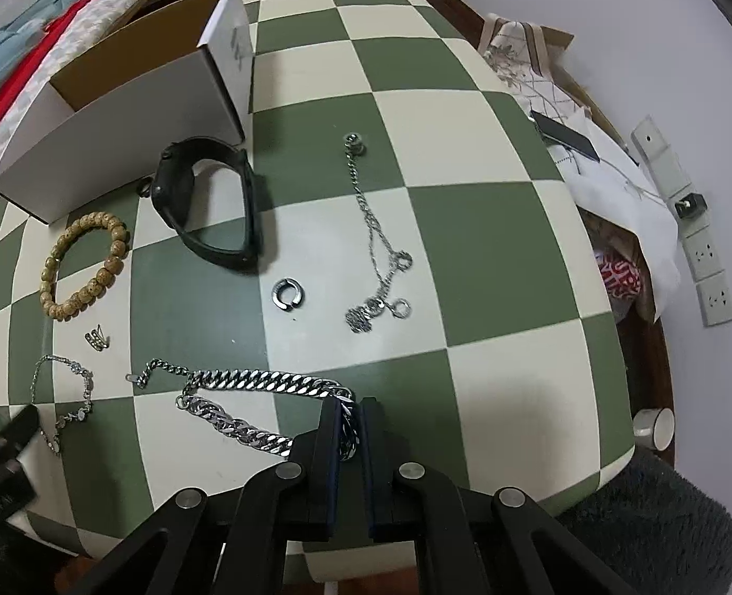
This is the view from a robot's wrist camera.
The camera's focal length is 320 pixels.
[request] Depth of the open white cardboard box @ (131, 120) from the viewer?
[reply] 11.2cm
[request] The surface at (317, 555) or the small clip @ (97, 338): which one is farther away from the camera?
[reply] The small clip @ (97, 338)
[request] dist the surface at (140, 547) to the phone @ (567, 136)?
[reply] 69.7cm
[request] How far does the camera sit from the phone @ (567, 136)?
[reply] 46.5cm
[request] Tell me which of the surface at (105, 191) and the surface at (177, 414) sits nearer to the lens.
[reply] The surface at (177, 414)
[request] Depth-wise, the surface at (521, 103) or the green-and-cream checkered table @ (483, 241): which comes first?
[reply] The green-and-cream checkered table @ (483, 241)
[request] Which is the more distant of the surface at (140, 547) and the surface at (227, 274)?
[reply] The surface at (227, 274)
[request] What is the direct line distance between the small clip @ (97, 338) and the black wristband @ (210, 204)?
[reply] 9.5cm
